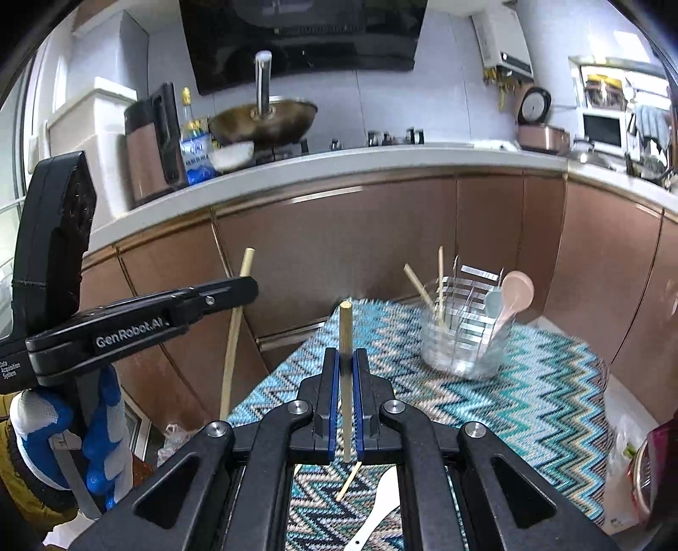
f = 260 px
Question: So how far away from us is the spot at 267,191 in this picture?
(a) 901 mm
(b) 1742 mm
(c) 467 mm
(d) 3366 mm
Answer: c

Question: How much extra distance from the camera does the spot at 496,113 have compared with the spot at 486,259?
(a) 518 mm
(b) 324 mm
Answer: b

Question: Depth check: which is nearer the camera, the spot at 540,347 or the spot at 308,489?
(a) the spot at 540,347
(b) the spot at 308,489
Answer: b

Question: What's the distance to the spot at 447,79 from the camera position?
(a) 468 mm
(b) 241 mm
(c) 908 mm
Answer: c

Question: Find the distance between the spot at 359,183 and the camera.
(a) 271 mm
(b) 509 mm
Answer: b

